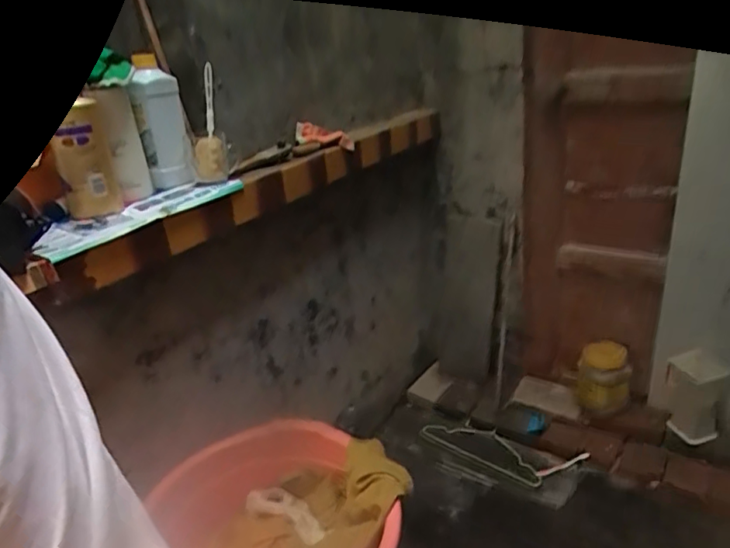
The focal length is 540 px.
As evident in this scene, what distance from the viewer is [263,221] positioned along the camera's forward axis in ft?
4.150

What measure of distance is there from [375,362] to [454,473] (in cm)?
44.4

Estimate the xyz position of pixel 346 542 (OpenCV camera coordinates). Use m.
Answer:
(-0.035, 0.503, 1.007)

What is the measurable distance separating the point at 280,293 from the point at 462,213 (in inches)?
35.84

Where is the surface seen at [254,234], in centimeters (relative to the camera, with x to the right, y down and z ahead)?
(-25.6, -9.2, 123.7)

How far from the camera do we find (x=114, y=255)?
0.897 m

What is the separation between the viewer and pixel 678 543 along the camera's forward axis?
1.460 meters

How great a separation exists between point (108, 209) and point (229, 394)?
0.481m

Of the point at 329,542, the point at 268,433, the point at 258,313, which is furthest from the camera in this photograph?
the point at 258,313

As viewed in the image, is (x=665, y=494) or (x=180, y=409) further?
(x=665, y=494)

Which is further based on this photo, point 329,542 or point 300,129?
point 300,129

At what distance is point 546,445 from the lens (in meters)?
1.825

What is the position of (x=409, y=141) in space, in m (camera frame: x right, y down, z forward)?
(0.158, -0.464, 1.883)

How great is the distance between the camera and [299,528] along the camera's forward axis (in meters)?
1.067

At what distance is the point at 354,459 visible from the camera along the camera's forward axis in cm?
110.9

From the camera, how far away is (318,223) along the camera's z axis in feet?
4.848

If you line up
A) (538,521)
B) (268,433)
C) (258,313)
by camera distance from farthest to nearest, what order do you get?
(538,521), (258,313), (268,433)

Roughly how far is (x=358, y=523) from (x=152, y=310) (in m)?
0.577

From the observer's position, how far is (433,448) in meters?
1.847

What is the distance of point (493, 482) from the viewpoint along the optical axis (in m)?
1.672

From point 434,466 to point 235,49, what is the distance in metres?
1.378

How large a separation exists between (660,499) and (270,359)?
1226 millimetres
